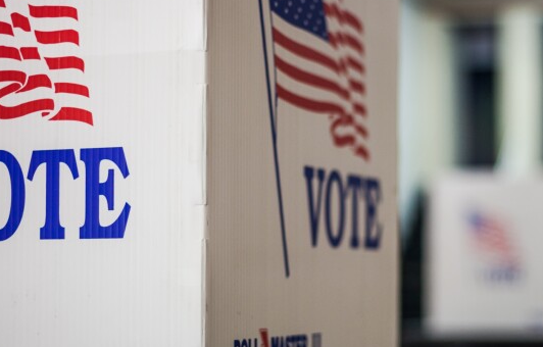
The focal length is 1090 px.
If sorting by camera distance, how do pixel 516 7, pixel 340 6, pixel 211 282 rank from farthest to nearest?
1. pixel 516 7
2. pixel 340 6
3. pixel 211 282

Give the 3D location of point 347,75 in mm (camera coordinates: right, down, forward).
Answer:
(105, -136, 1504)

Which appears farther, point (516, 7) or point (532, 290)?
point (516, 7)

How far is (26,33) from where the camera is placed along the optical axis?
119 centimetres

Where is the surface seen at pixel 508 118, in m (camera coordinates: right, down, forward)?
(2.06, -0.48, 9.38)

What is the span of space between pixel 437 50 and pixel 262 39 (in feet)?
28.3

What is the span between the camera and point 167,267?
42.7 inches

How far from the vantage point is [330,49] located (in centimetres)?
144

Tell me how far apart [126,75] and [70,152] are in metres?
0.10

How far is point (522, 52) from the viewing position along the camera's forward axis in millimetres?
9378

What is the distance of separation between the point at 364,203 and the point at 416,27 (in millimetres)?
8070

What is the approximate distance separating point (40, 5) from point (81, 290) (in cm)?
31

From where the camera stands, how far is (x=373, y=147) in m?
1.58

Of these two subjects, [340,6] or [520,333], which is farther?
[520,333]

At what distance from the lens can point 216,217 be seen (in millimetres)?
1104

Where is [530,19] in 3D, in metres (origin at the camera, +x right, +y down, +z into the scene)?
(2.25, -1.34, 9.39)

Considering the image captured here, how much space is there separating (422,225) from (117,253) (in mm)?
8469

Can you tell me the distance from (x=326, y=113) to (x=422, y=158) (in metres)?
8.21

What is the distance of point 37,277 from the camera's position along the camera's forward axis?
1159mm

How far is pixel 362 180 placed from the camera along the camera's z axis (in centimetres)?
153

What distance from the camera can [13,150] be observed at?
1.18 m

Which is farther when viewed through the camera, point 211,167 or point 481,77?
point 481,77

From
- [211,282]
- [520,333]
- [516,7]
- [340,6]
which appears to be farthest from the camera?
[516,7]
